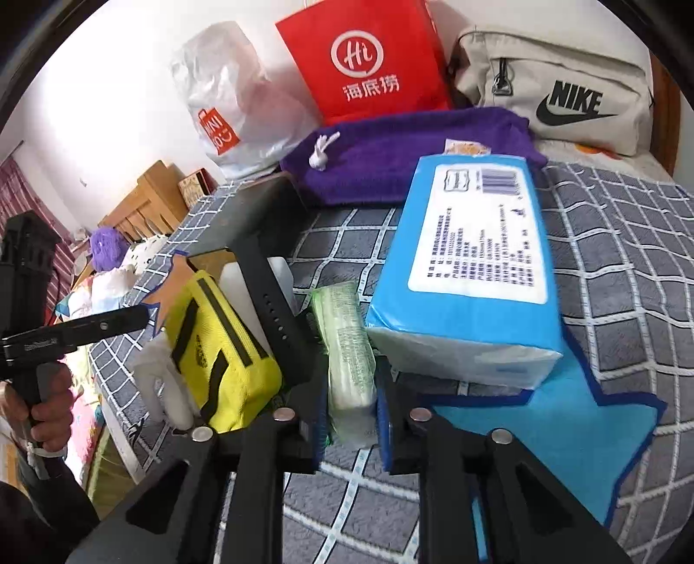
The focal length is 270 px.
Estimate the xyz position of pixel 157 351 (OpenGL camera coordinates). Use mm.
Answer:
(-157, -45, -170)

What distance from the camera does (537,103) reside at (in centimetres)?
22.9

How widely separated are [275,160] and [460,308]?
0.47 meters

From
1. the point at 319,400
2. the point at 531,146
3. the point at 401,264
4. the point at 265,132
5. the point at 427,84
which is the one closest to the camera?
the point at 319,400

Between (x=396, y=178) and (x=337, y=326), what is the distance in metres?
0.17

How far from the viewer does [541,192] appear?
8.13 inches

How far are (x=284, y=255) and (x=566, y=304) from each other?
0.804 ft

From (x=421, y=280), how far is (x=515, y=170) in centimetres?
11.5

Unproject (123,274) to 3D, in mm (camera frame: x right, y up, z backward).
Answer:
(-935, 84, -790)

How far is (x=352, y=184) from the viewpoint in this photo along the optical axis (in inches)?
9.82

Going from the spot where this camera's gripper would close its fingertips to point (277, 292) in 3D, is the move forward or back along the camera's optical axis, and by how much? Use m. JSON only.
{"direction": "forward", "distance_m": 0.034}

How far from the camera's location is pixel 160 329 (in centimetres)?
27.1

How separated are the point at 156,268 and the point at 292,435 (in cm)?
45.9

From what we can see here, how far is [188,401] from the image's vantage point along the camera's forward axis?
0.548ft

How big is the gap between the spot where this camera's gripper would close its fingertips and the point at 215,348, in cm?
7.7

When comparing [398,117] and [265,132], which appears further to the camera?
[265,132]

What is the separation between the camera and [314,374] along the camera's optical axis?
0.334ft

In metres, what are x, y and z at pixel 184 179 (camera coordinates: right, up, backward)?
(-0.608, 0.418, -0.762)

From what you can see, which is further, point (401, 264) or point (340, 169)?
point (340, 169)

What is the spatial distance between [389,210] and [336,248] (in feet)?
0.22

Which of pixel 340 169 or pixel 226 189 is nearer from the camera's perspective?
pixel 340 169

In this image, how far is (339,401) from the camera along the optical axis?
9.7 centimetres

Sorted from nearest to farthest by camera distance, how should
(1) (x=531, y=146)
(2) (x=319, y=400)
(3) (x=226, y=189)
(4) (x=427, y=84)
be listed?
(2) (x=319, y=400) < (1) (x=531, y=146) < (4) (x=427, y=84) < (3) (x=226, y=189)

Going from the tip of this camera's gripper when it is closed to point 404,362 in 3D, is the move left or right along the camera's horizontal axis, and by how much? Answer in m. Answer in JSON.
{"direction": "right", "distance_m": 0.027}

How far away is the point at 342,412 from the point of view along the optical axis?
96 millimetres

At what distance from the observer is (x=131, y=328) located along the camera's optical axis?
0.14 metres

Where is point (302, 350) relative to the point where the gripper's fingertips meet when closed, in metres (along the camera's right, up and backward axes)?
(-0.028, 0.007, -0.011)
